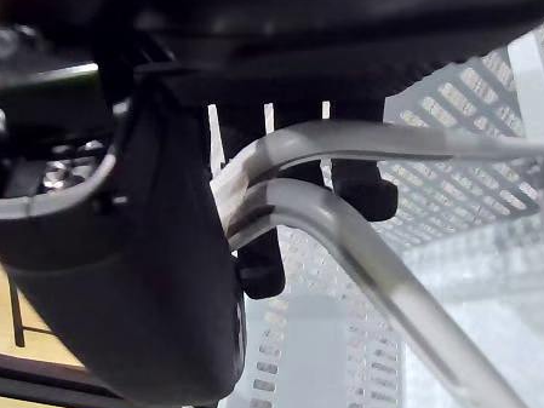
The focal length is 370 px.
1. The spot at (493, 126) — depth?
8.8 in.
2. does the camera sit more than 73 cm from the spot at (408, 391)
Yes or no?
no
